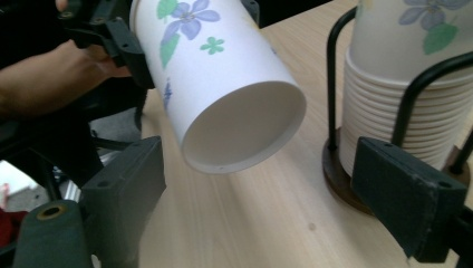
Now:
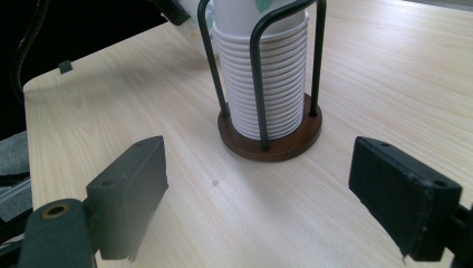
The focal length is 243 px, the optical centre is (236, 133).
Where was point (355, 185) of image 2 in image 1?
on the gripper
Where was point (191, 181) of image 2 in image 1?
[284, 217]
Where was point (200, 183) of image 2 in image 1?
[294, 222]
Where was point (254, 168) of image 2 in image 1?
[362, 221]
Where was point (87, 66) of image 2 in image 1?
hidden
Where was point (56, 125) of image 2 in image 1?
[164, 123]
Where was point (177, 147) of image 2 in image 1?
[273, 172]
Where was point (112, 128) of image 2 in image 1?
hidden
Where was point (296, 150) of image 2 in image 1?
hidden
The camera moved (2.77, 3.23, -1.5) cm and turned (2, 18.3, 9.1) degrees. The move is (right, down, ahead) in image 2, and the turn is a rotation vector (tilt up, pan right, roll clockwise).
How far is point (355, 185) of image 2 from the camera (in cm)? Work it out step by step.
Same point in image 1: it moves with the camera, so can't triangulate
Estimated depth ~ 9.5 cm
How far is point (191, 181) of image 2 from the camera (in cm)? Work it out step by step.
Same point in image 1: (284, 217)
Lens distortion: small
Corrected for the turn = (284, 217) rotated by (-2, -18.3, -9.1) degrees = (219, 222)
Parallax in y = 222 - 181 = 41 px
Pixels from centre = 222 - 133 = 89 px
Depth = (focal length * move down - pixels from centre * move ahead) / parallax = (243 * 3.23 - 89 * (-1.5)) / 41 = (784.89 - (-133.5)) / 41 = 918.39 / 41 = 22.4 cm
